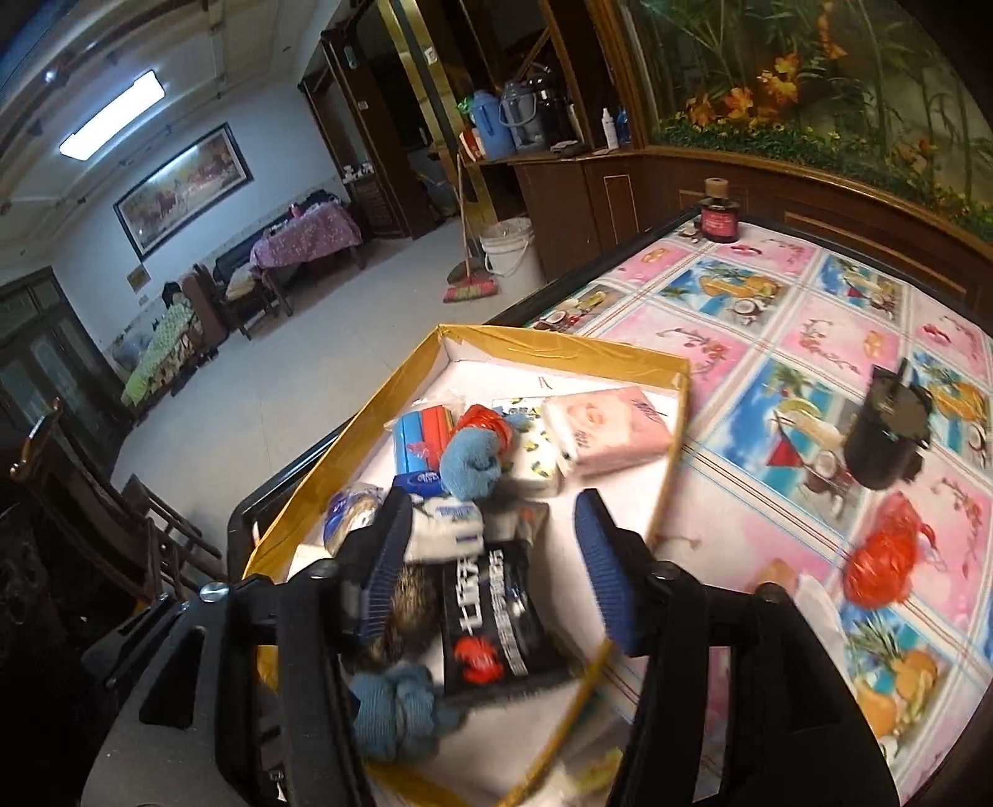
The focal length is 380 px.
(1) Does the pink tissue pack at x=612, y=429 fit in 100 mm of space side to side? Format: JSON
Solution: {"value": true}
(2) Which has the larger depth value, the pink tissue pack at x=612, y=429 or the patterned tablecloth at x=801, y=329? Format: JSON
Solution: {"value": "patterned tablecloth"}
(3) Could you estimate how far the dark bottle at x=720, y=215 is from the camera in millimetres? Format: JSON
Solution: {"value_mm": 403}
